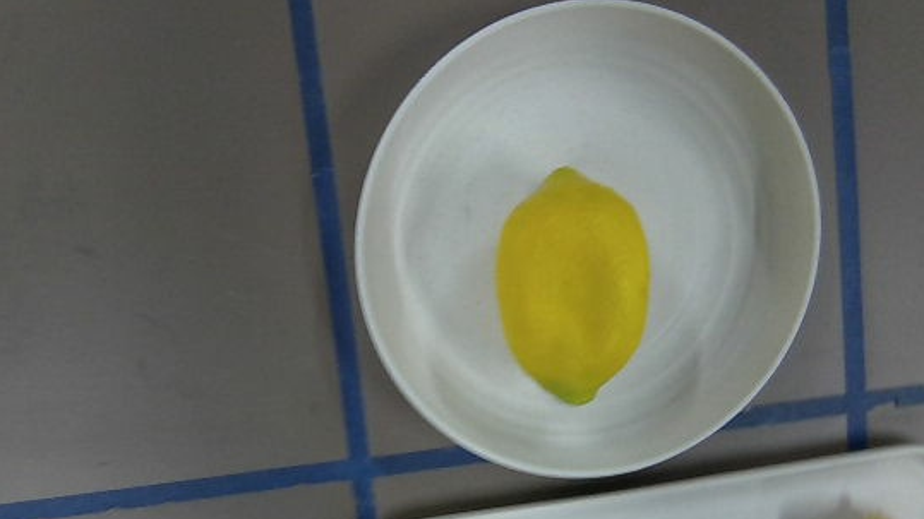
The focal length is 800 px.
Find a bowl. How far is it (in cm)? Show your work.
Pixel: (628, 93)
Edge pixels: (587, 0), (587, 477)
Apparent size = 477 - 0 = 477 px
True size ≈ 20.0 cm
Depth = focal length × true size / apparent size = 800 × 20.0 / 477 = 33.5 cm
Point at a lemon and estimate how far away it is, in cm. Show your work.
Pixel: (571, 254)
Edge pixels: (498, 286), (648, 286)
Apparent size = 648 - 498 = 150 px
True size ≈ 5.7 cm
Depth = focal length × true size / apparent size = 800 × 5.7 / 150 = 30.4 cm
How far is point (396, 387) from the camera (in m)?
0.368
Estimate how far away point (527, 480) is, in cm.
37.9
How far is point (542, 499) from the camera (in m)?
0.380
